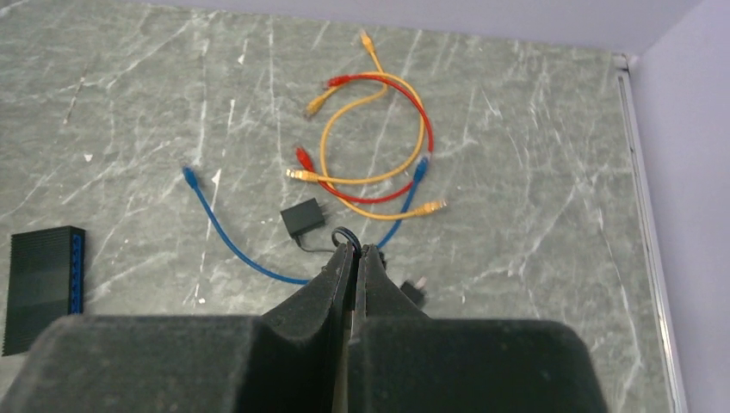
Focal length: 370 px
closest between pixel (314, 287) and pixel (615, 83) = pixel (314, 287)
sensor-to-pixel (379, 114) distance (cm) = 56
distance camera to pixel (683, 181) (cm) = 53
